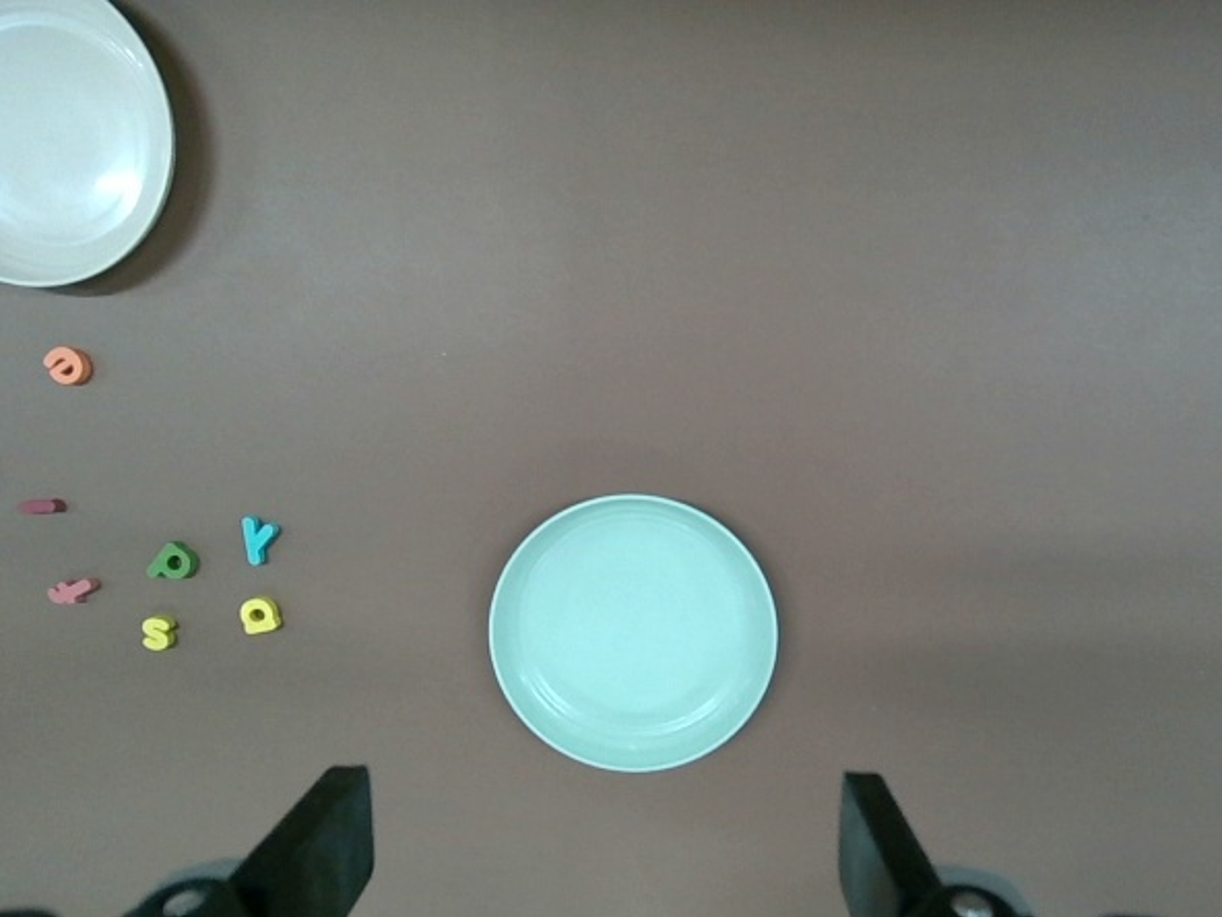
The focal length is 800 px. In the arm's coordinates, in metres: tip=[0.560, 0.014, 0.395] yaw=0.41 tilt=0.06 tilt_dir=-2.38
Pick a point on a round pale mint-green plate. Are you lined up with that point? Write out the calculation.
Round pale mint-green plate: pixel (634, 635)
Where the gripper would land: (673, 511)
Error right in the picture ≈ -0.029 m
Error up in the picture ≈ -0.091 m
Picture right, in the arm's axes = (cos(yaw), sin(yaw)) = (cos(0.41), sin(0.41)) = (0.917, 0.399)
Picture up, in the arm's axes = (-sin(yaw), cos(yaw)) = (-0.399, 0.917)
Move = error right × picture right + error up × picture up = -0.029 × (0.917, 0.399) + (-0.091) × (-0.399, 0.917) = (0.010, -0.095) m
Goal = tip + move = (0.560, 0.014) + (0.010, -0.095) = (0.570, -0.081) m
Length of the move = √(0.010² + (-0.095)²) = 0.096 m
Lined up (within 0.02 m)? 0.096 ≥ 0.02, so no
